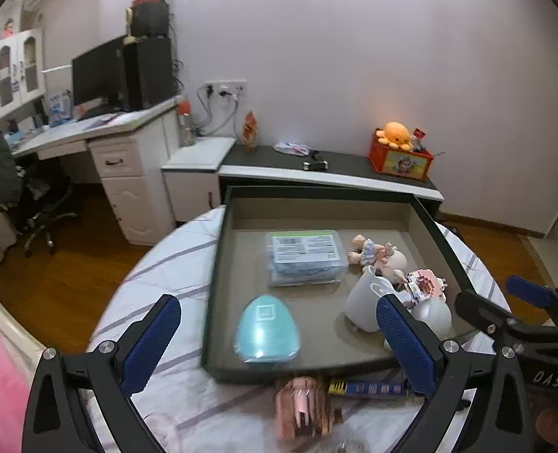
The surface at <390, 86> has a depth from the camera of 1040 mm.
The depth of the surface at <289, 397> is 142 mm.
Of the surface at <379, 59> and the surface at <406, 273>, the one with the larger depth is the surface at <379, 59>.
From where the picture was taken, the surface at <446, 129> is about 1130 mm away.
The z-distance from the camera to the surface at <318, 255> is 255 mm.
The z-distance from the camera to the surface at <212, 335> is 178 mm.
